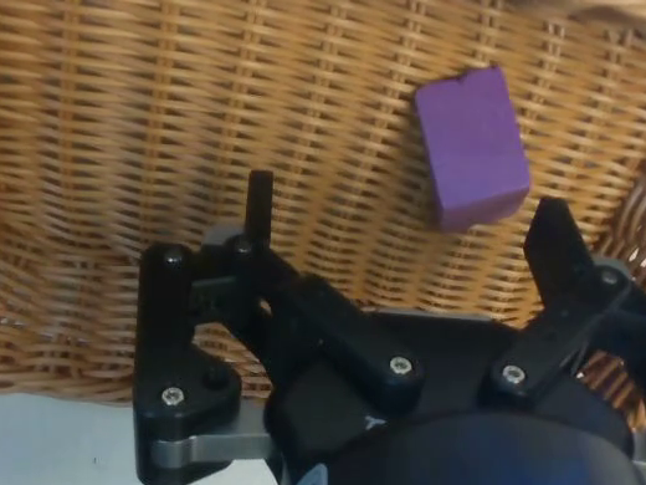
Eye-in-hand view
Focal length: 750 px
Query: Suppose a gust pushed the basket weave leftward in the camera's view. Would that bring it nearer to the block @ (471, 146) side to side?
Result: no
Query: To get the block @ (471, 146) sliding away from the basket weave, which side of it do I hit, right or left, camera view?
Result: left
